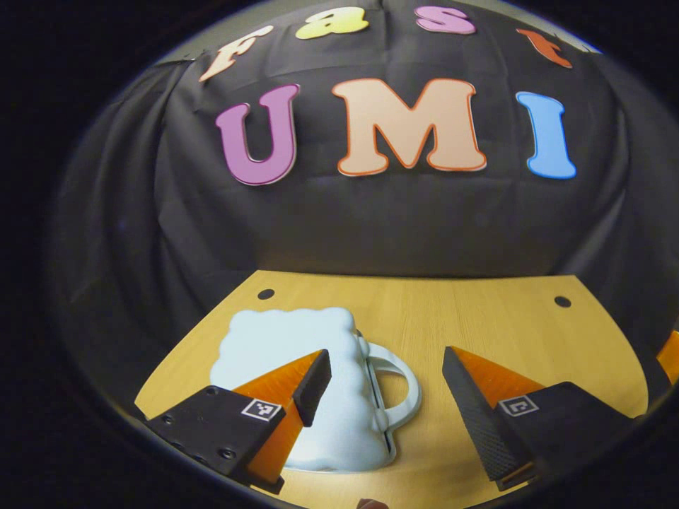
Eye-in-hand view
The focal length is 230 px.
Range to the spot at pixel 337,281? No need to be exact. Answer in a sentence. The spot at pixel 337,281 lies at roughly 676 millimeters from the camera.
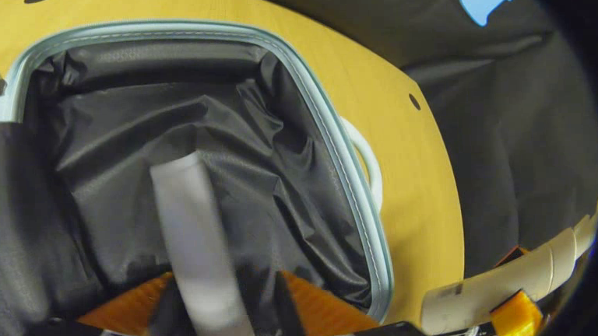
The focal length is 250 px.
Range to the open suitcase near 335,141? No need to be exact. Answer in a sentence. The open suitcase near 335,141 lies at roughly 200 millimeters from the camera.
